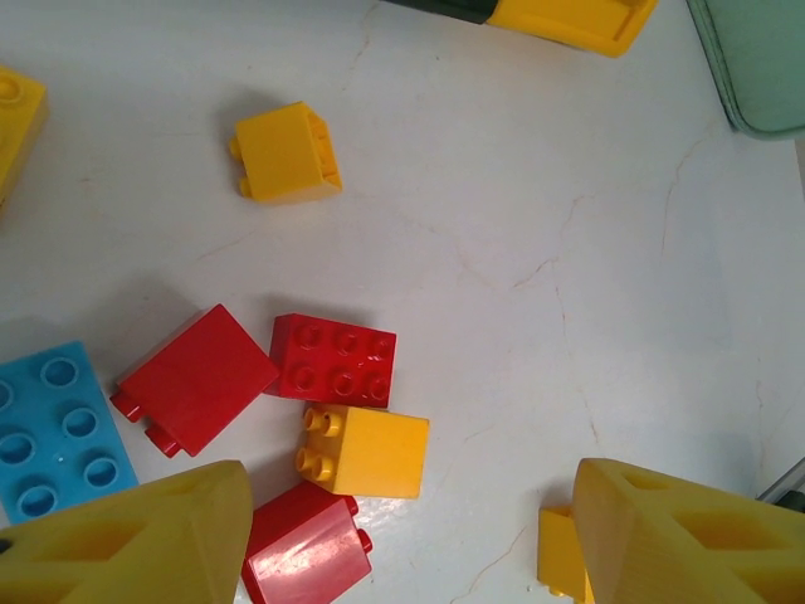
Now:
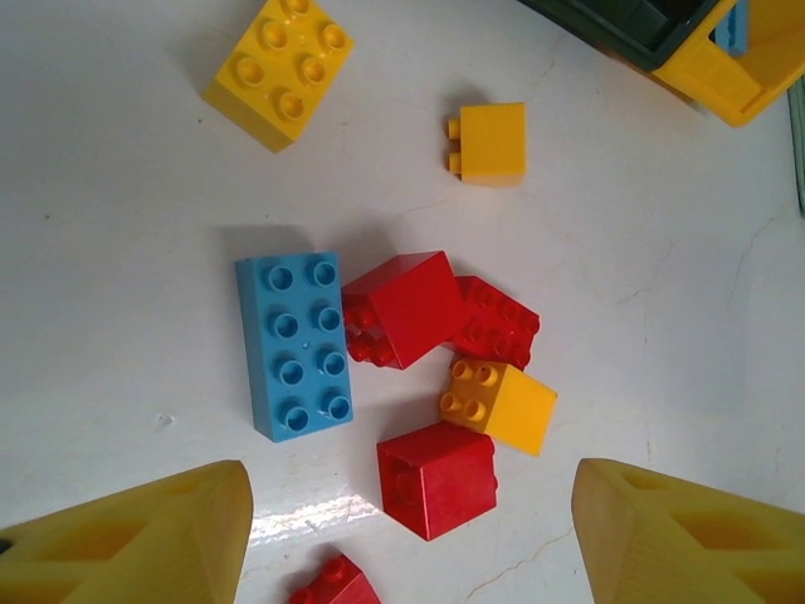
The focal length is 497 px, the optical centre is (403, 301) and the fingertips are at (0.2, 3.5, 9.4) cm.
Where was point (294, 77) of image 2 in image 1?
out of view
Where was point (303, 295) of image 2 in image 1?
[34, 405]
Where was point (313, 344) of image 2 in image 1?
[71, 455]
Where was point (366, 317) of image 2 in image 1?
[133, 406]
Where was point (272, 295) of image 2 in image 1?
out of view
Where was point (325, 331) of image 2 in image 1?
[74, 440]
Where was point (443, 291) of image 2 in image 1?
[231, 349]
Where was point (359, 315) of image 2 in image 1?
[125, 404]
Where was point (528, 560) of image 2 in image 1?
[463, 595]
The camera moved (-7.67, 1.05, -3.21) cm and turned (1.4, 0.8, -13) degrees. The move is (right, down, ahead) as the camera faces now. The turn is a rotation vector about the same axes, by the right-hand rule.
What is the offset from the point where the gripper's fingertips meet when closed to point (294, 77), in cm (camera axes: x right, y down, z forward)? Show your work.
In image 1: out of view, so can't triangulate
Depth by eye ≈ 16.9 cm
Right of the camera = (x - centre x) · depth / focal length = (294 - 403) · 16.9 / 497 = -3.7 cm
Down from the camera = (y - centre y) · depth / focal length = (77 - 301) · 16.9 / 497 = -7.6 cm
Offset = (right, down, depth) - fingertips = (-3.7, -7.6, 16.9) - (0.2, 3.5, 9.4) = (-3.9, -11.1, 7.5) cm
Between the fingers? no
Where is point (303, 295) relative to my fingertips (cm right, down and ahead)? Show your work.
In image 1: (34, 405)
Lens distortion: small
With the camera's turn undone = (34, 405) rotated by (-1.4, -0.8, 13) degrees = (6, 331)
Shift in x = 6 - 303 = -297 px
Pixels from centre = 6 - 403 = -397 px
Depth = (focal length · move right - pixels from centre · move ahead) / shift = (497 · (-7.67) - (-397) · (-3.21)) / (-297) = (-3811.99 - 1274.37) / (-297) = -5086.36 / (-297) = 17.1 cm
Right of the camera = (x - centre x) · depth / focal length = (303 - 403) · 17.1 / 497 = -3.4 cm
Down from the camera = (y - centre y) · depth / focal length = (295 - 301) · 17.1 / 497 = -0.2 cm
Offset = (right, down, depth) - fingertips = (-3.4, -0.2, 17.1) - (0.2, 3.5, 9.4) = (-3.6, -3.7, 7.7) cm
Between the fingers? no
